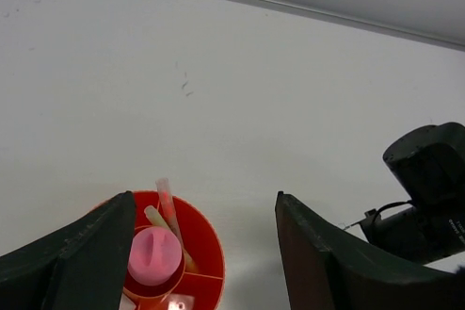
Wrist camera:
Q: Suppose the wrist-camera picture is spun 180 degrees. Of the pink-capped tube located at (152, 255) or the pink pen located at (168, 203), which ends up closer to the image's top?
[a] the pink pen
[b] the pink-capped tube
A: [b]
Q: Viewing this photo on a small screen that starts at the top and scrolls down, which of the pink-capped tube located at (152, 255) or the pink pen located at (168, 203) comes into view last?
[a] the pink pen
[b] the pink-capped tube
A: [b]
